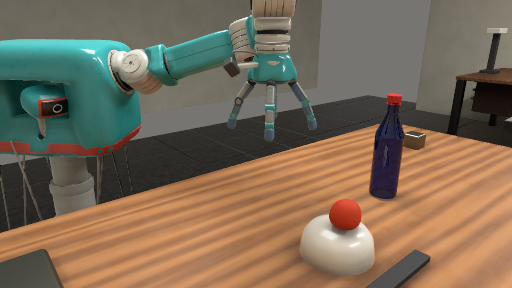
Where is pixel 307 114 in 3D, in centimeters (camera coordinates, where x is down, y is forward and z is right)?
(-5.2, 62.3, 9.1)

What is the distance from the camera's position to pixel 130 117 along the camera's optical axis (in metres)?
1.04

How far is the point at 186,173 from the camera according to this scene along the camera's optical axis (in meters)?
3.19

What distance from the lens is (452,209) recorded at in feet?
2.67

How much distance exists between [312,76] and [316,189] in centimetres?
711.4

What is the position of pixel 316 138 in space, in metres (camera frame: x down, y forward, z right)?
(-0.066, 4.244, 0.729)

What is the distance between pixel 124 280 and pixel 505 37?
221.99 inches

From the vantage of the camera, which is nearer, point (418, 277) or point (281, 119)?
point (418, 277)

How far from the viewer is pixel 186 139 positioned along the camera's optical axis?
4.18 m

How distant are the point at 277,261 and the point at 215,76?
5.74 meters

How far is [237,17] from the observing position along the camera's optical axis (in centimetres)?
614.2

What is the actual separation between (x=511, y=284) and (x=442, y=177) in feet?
1.48

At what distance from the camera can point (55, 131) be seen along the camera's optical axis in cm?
96.9

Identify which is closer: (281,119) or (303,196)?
(303,196)

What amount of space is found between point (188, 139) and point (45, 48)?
3324 millimetres

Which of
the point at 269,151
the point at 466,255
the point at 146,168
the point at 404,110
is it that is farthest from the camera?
the point at 404,110

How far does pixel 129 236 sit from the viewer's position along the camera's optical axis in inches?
27.59

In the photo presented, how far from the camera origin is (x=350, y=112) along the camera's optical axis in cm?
559.4

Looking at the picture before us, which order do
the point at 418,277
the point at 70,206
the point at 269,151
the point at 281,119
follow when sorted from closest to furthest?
the point at 418,277, the point at 70,206, the point at 269,151, the point at 281,119

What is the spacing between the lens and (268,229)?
0.73 m

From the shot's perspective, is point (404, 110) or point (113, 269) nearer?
point (113, 269)

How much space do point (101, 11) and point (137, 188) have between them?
3043 millimetres

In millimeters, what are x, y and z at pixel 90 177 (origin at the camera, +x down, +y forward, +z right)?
(107, 1126, -529)
